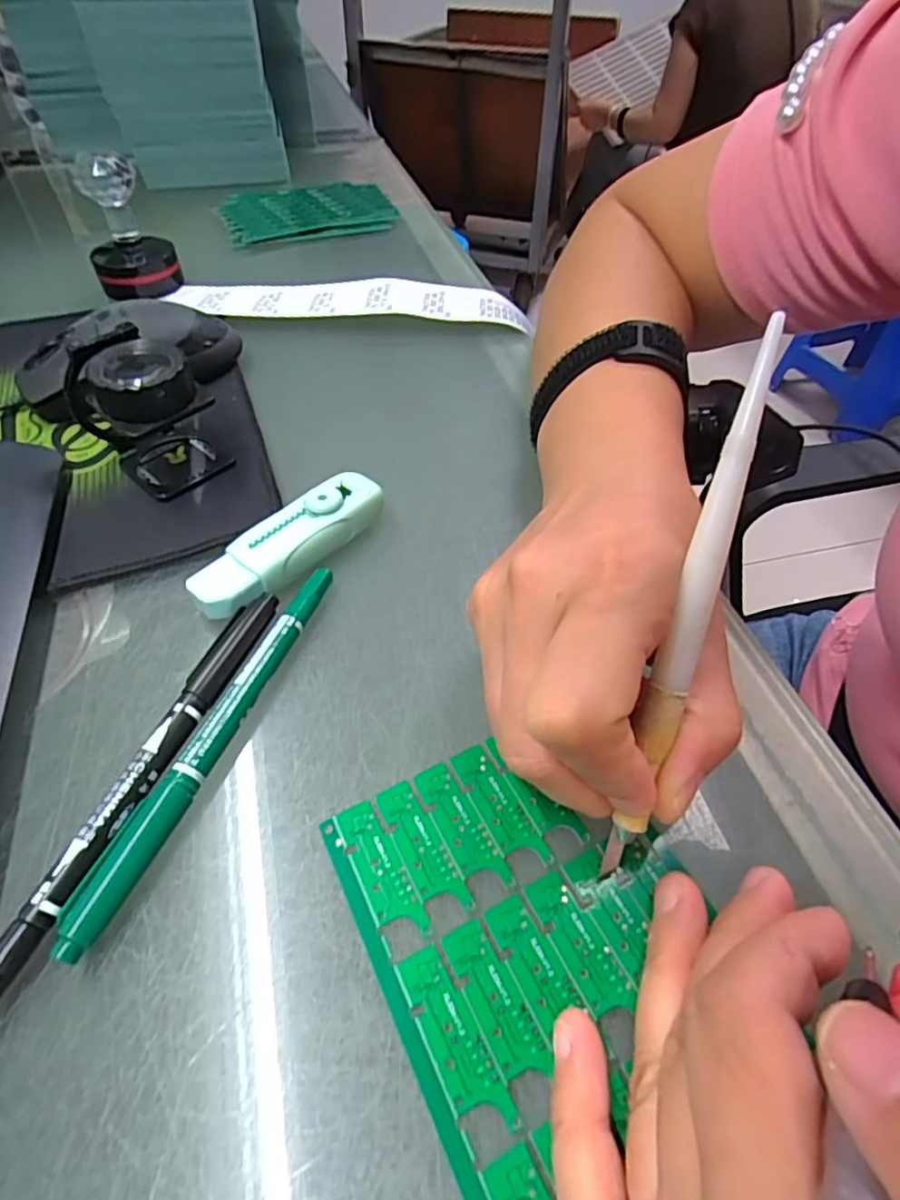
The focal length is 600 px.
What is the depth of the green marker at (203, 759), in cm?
19.3
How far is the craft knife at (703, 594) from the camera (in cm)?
15.2
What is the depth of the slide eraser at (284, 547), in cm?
24.2
